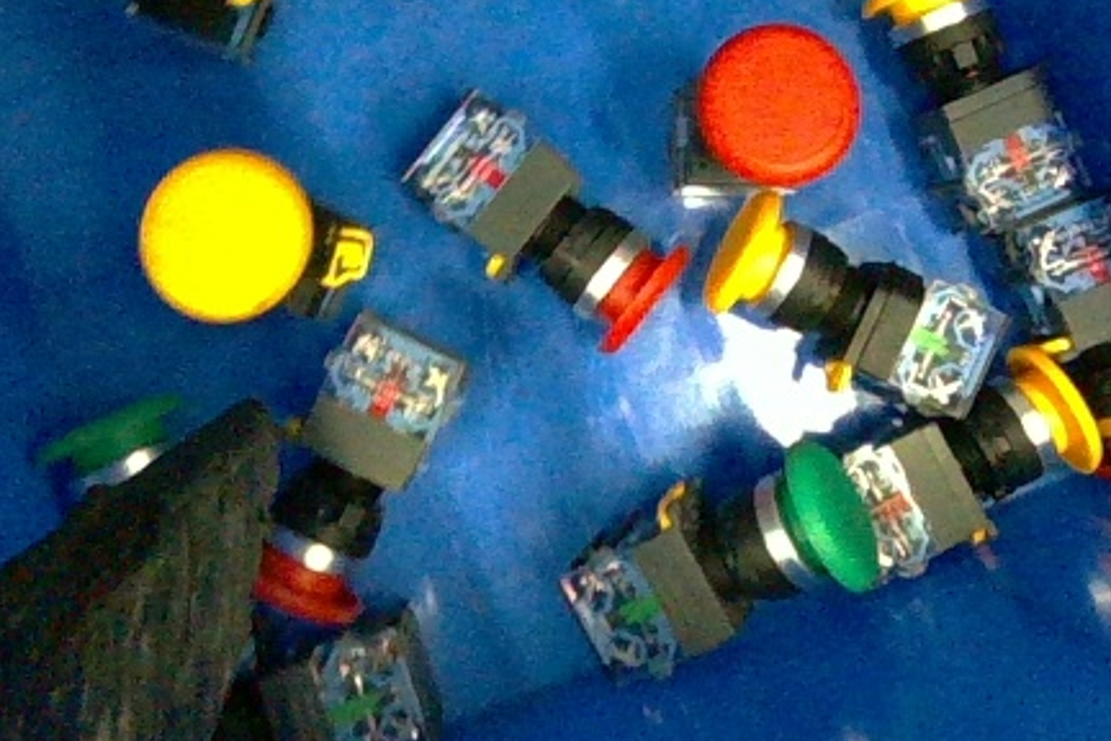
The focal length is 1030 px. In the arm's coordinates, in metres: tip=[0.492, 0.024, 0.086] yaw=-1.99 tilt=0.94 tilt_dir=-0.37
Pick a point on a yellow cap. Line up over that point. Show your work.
Yellow cap: at (219, 237)
Going straight down, the gripper lands at: (661, 581)
Offset right in the picture ~ -0.100 m
Offset up in the picture ~ 0.066 m
Picture right, in the arm's axes = (cos(yaw), sin(yaw)) = (cos(-1.99), sin(-1.99)) = (-0.407, -0.913)
Picture up, in the arm's axes = (-sin(yaw), cos(yaw)) = (0.913, -0.407)
Move = offset right * picture right + offset up * picture up = -0.100 * (-0.407, -0.913) + 0.066 * (0.913, -0.407) = (0.101, 0.064) m
Target = tip + move = (0.492, 0.024) + (0.101, 0.064) = (0.593, 0.088) m
Distance to move = sqrt(0.101**2 + 0.064**2) = 0.120 m
Lined up already (within 0.02 m)? 0.120 >= 0.02, so no
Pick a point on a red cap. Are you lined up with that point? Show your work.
Red cap: at (785, 104)
Going straight down, the gripper lands at: (661, 581)
Offset right in the picture ~ 0.028 m
Offset up in the picture ~ 0.100 m
Picture right, in the arm's axes = (cos(yaw), sin(yaw)) = (cos(-1.99), sin(-1.99)) = (-0.407, -0.913)
Picture up, in the arm's axes = (-sin(yaw), cos(yaw)) = (0.913, -0.407)
Move = offset right * picture right + offset up * picture up = 0.028 * (-0.407, -0.913) + 0.100 * (0.913, -0.407) = (0.080, -0.066) m
Target = tip + move = (0.492, 0.024) + (0.080, -0.066) = (0.572, -0.042) m
Distance to move = sqrt(0.080**2 + (-0.066)**2) = 0.104 m
Lined up (within 0.02 m)? 0.104 >= 0.02, so no
